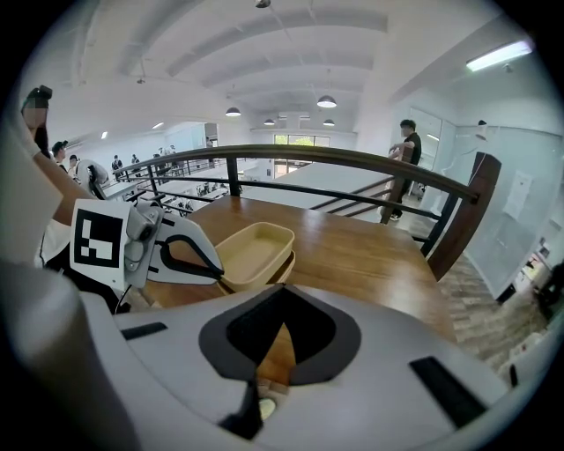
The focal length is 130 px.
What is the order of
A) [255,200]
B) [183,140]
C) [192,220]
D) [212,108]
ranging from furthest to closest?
[183,140] → [212,108] → [255,200] → [192,220]

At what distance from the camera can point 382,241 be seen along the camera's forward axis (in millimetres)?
438

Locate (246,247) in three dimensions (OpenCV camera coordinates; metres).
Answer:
(-0.090, 0.060, 0.301)

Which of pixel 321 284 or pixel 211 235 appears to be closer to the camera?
pixel 321 284

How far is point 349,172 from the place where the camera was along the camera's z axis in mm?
1987

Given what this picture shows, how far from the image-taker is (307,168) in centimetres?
218.8

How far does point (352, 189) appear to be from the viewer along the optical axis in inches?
81.85

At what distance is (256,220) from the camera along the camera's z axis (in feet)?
1.756

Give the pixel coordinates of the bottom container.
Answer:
(286, 262)

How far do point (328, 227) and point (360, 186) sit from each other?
194.9 centimetres

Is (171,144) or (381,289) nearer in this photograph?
(381,289)

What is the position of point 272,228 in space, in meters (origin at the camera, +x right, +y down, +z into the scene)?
(-0.028, 0.017, 0.310)

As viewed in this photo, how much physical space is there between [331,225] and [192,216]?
0.617m

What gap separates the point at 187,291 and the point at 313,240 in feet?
1.281

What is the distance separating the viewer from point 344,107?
4270 millimetres

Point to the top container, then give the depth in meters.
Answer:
[255,247], 0.303 meters

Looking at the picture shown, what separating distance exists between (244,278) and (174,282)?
116 mm

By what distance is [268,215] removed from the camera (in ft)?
1.887

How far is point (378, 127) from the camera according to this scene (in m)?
2.701
